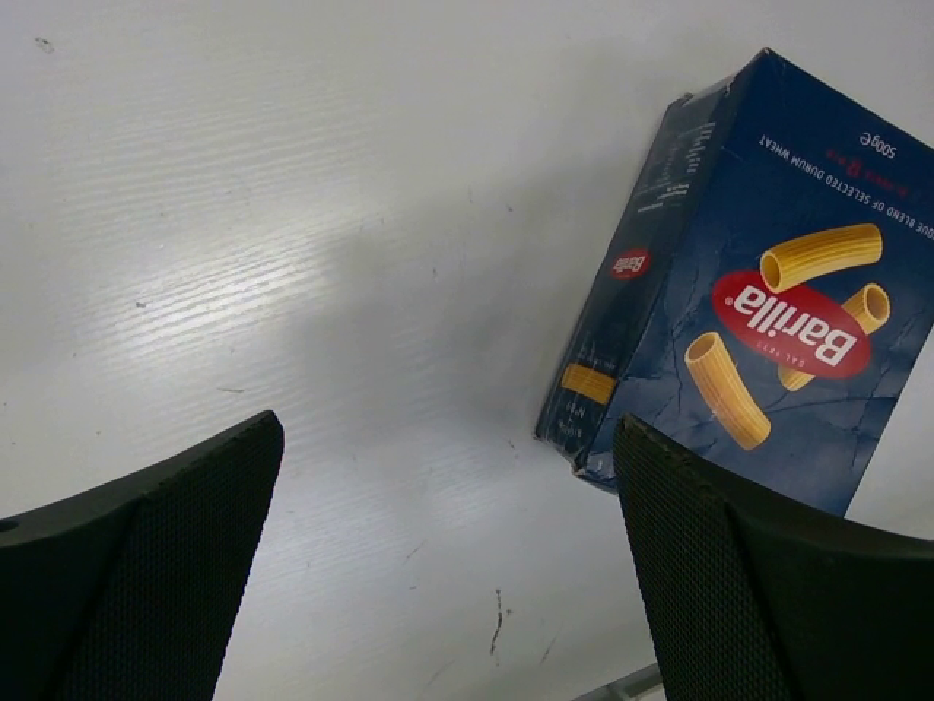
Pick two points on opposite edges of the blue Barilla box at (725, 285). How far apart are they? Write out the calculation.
True size: about 15.3 cm
Edges: (614, 237), (911, 365)
Size in pixels = sqrt((911 - 614)^2 + (365 - 237)^2) = 323 px
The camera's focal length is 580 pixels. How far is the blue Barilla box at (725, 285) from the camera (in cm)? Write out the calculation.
Depth = focal length * true size / size in pixels = 580 * 15.3 / 323 = 27.5 cm
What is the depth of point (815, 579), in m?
0.061
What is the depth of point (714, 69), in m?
0.305
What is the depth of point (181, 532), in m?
0.097
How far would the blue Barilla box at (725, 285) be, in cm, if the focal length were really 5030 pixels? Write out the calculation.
Depth = focal length * true size / size in pixels = 5030 * 15.3 / 323 = 238.3 cm
